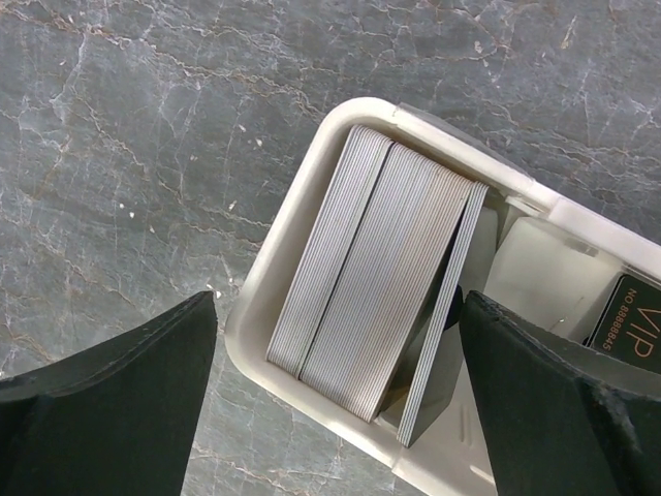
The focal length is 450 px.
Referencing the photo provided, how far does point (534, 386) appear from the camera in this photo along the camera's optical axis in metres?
0.091

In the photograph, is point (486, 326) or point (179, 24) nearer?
point (486, 326)

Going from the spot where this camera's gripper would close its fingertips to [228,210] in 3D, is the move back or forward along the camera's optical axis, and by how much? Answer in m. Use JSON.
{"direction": "forward", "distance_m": 0.063}

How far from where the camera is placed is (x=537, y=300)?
7.05 inches

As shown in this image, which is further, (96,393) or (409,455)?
(409,455)

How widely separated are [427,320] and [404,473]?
4.8 centimetres

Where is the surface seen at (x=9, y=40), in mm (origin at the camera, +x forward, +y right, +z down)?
(236, -168, -108)

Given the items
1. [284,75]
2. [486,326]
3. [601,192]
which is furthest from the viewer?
[284,75]

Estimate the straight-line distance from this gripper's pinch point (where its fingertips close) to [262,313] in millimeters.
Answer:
25

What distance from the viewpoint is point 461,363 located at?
0.184 meters

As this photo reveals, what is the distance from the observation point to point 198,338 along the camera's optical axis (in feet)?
0.431

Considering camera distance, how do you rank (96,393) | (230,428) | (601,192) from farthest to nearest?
(230,428)
(601,192)
(96,393)

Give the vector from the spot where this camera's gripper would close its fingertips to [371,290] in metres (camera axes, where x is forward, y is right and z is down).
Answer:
(-0.008, 0.011, -0.004)

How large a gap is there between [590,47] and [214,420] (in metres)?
0.235

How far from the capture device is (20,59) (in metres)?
0.236

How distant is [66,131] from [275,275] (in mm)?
161

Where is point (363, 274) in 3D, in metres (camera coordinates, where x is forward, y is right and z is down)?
(0.142, 0.010, 0.008)

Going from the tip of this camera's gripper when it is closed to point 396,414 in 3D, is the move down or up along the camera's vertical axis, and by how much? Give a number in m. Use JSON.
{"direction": "down", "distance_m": 0.040}

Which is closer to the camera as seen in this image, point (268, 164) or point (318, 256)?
point (318, 256)

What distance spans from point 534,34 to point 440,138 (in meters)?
0.084

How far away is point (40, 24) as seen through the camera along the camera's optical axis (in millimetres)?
231

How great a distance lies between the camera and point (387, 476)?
0.671 ft

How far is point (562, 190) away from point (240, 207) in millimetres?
139

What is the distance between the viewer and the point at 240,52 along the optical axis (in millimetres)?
204

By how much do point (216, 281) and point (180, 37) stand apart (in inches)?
4.58

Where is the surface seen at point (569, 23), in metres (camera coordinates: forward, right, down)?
(0.168, 0.092, -0.086)

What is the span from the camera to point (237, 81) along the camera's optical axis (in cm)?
20.5
